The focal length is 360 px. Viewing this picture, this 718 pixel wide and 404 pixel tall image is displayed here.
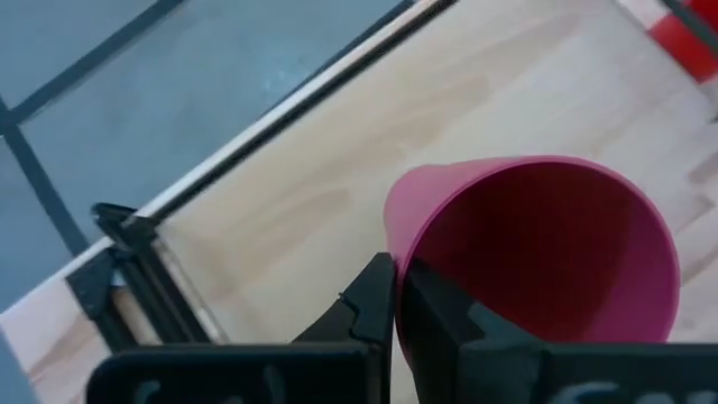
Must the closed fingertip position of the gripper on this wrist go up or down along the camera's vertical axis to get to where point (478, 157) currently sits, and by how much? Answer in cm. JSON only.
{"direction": "up", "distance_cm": 5.7}

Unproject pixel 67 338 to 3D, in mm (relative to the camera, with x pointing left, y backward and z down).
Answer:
(363, -443, 163)

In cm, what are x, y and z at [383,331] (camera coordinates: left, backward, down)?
(-0.4, -6.2, 2.1)

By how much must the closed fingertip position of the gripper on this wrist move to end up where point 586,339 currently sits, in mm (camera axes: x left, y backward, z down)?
(-64, -10, 25)

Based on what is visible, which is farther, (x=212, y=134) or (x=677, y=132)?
(x=212, y=134)

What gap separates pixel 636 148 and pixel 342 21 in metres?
1.31

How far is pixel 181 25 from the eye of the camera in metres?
1.44

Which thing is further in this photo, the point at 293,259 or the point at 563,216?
the point at 293,259

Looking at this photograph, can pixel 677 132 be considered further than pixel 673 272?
Yes

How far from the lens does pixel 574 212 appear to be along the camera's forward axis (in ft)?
0.42

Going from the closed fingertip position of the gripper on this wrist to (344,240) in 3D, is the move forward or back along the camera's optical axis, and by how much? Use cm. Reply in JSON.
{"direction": "forward", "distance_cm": 17.2}

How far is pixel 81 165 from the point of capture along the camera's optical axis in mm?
1392

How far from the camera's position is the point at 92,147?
1398 mm

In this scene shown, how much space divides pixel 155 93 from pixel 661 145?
5.174ft

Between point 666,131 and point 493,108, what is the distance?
5.14 inches

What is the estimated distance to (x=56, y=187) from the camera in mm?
1392

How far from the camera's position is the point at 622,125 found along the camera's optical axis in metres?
0.28

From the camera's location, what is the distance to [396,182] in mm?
282

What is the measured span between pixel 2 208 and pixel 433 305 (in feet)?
6.38

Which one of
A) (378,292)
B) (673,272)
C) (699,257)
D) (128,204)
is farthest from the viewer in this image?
(128,204)

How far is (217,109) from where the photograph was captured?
136.4 centimetres

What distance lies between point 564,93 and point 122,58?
5.524 ft

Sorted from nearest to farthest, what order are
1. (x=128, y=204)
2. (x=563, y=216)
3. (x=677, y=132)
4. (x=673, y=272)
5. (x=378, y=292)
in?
(x=378, y=292) → (x=673, y=272) → (x=563, y=216) → (x=677, y=132) → (x=128, y=204)

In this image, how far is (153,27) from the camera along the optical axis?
4.746 feet

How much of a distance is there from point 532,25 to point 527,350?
0.33m

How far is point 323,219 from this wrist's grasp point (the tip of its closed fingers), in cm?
18.0

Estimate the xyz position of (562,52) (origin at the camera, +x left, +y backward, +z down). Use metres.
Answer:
(-0.161, -0.289, -0.124)
